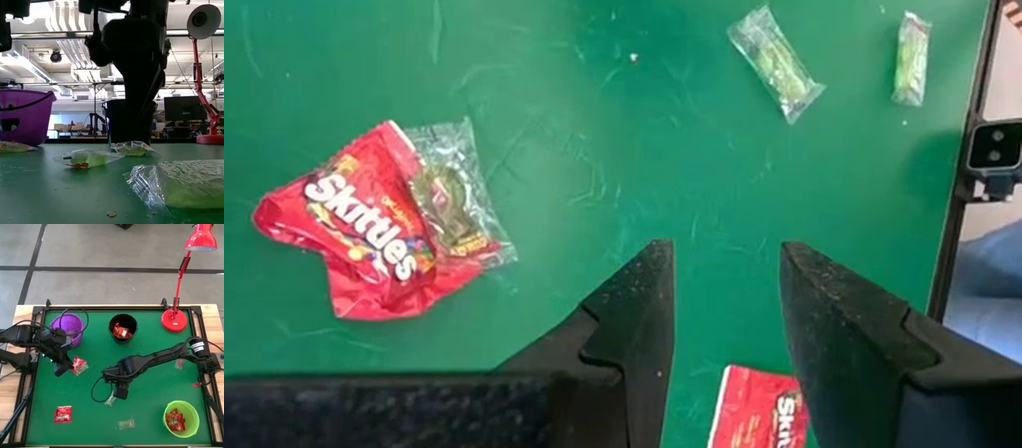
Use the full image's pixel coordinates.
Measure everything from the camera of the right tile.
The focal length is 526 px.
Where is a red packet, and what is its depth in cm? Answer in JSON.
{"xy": [362, 222], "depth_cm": 22.7}
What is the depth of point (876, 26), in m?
0.410
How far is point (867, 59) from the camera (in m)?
0.401
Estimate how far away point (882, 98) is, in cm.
40.6
